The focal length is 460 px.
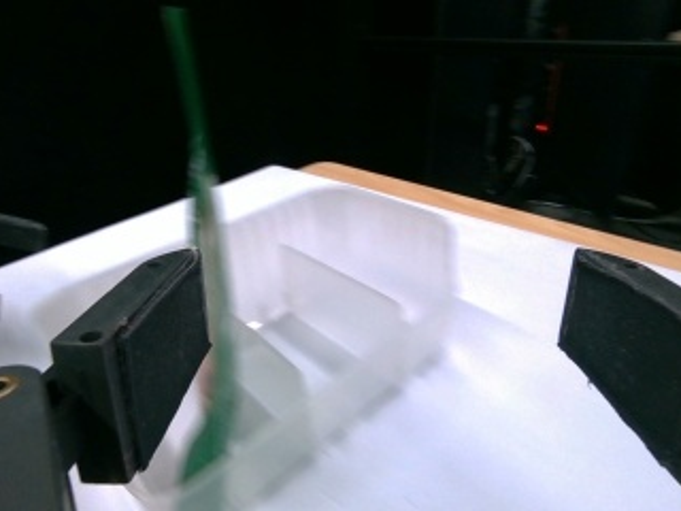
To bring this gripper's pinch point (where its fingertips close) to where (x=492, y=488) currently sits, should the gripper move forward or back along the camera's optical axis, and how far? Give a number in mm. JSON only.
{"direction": "forward", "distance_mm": 127}

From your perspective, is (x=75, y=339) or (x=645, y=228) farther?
(x=645, y=228)

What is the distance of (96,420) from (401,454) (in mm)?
224

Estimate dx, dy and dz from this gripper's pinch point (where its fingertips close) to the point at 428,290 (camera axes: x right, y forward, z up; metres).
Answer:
(0.054, 0.222, -0.017)

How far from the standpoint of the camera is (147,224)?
1.870 ft

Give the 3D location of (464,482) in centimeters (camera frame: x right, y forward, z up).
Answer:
(6.6, 24.3, -12.1)

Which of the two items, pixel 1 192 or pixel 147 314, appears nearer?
pixel 147 314

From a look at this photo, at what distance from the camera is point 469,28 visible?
4.810 feet

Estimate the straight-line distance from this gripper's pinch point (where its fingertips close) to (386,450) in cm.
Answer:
18.5

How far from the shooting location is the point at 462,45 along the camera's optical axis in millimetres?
1176

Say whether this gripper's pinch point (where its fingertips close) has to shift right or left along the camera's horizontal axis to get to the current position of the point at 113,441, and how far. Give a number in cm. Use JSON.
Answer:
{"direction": "left", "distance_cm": 4.4}

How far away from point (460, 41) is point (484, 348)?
106.8 cm

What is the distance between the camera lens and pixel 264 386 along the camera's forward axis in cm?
28.6

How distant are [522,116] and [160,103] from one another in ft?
4.547

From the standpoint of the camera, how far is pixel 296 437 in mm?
244

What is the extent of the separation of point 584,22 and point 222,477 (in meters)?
2.002

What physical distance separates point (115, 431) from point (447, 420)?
244 mm

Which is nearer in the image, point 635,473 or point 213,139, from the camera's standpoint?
point 635,473

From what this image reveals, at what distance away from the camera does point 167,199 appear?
1198 mm

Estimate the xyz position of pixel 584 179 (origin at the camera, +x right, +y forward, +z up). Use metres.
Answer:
(0.901, 1.694, 0.279)

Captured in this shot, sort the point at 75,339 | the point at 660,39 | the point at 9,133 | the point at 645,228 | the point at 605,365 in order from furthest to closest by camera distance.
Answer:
the point at 645,228 → the point at 660,39 → the point at 9,133 → the point at 605,365 → the point at 75,339

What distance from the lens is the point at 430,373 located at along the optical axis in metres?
0.314

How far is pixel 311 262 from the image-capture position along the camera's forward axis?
33.7 cm

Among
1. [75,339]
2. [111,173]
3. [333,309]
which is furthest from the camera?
[111,173]

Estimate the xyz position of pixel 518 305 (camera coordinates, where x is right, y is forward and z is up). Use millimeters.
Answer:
(144, 372, -41)

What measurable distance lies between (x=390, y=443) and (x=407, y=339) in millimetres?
61

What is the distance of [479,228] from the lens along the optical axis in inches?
19.55
